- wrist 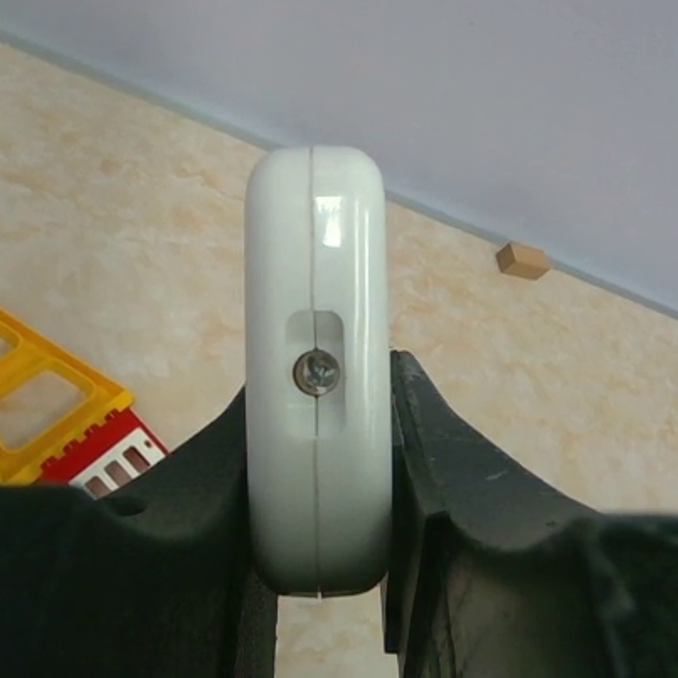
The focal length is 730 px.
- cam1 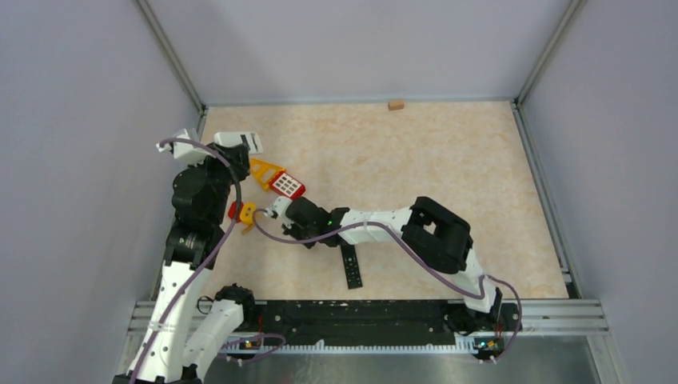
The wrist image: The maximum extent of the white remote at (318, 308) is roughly 53 millimeters.
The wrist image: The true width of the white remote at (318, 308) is 17 millimeters.
